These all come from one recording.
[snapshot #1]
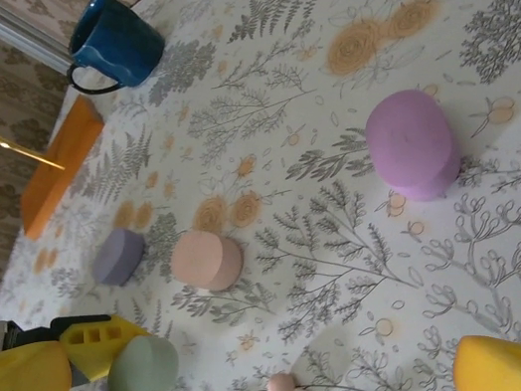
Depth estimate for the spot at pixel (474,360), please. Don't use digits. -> Nine centimetres.
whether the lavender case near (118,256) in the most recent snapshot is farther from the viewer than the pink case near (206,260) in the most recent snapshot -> Yep.
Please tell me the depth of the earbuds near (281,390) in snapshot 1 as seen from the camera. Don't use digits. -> Twenty-one centimetres.
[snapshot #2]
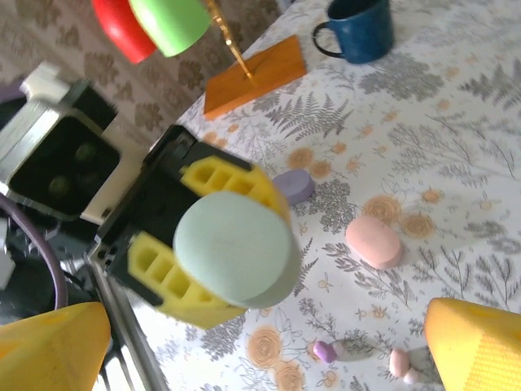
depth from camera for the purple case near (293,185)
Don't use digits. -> Forty centimetres.
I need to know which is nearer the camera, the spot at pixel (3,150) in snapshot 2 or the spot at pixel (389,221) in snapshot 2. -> The spot at pixel (3,150) in snapshot 2.
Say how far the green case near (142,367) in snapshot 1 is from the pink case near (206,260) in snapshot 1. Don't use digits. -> Eight centimetres.
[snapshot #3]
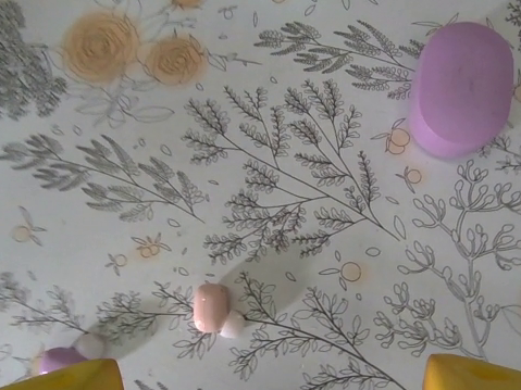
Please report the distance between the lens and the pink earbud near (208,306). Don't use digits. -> Eighteen centimetres.
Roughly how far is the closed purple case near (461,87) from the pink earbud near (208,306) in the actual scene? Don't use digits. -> Fourteen centimetres.
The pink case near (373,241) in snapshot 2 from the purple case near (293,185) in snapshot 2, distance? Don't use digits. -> Thirteen centimetres.
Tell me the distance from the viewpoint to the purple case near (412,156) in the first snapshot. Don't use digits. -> Nineteen centimetres.
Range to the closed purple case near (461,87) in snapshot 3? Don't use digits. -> Eighteen centimetres.
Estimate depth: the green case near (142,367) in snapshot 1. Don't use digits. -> Twenty-four centimetres.
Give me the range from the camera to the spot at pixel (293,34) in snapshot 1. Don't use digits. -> Thirty-four centimetres.
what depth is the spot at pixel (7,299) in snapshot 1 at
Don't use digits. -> Fifty-nine centimetres.
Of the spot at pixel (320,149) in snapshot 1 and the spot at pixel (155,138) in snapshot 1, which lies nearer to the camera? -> The spot at pixel (320,149) in snapshot 1.
